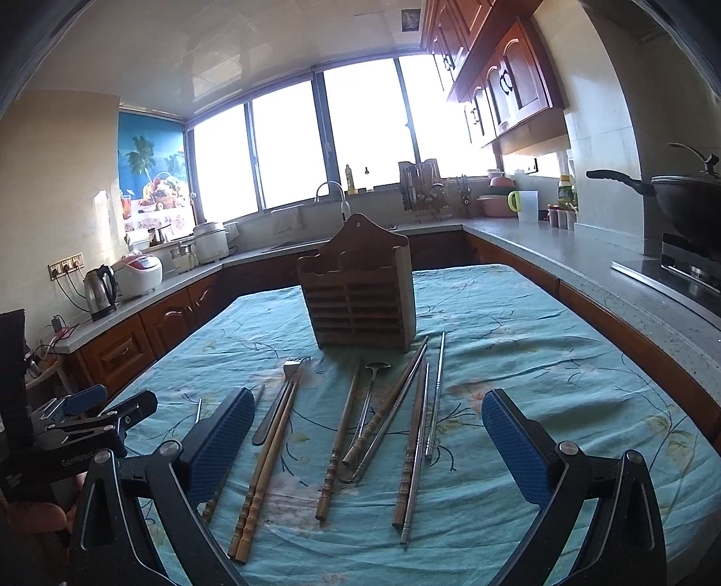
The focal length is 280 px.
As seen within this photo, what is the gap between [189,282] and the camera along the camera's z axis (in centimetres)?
126.7

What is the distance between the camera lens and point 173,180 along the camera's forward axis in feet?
5.929

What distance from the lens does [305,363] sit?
0.385m

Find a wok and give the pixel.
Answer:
(676, 198)

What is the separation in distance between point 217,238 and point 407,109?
1756mm

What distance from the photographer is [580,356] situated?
0.265 m

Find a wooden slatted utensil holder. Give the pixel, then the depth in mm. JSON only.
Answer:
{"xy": [360, 299], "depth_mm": 364}

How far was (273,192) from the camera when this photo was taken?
82.85 inches

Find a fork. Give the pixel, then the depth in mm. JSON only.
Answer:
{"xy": [263, 430], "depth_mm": 255}

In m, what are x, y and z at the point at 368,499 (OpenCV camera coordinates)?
(0.001, 0.140, 0.170)

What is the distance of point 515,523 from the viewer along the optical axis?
0.122 m

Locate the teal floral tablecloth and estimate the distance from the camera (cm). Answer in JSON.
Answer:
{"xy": [517, 360], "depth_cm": 29.3}

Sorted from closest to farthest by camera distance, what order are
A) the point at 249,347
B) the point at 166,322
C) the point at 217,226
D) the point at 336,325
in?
the point at 336,325 < the point at 249,347 < the point at 166,322 < the point at 217,226

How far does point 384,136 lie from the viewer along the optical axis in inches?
72.64

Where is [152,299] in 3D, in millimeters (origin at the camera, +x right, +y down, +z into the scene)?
(-986, -45, 1005)

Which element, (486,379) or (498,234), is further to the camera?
(498,234)

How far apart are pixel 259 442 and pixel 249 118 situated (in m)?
2.581

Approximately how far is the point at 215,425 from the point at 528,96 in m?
1.258

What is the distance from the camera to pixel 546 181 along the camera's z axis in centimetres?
120.0

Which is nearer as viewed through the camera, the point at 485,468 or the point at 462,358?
the point at 485,468

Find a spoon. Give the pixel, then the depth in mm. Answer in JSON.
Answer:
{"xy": [367, 413], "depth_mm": 267}

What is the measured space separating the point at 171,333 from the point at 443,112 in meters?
2.338
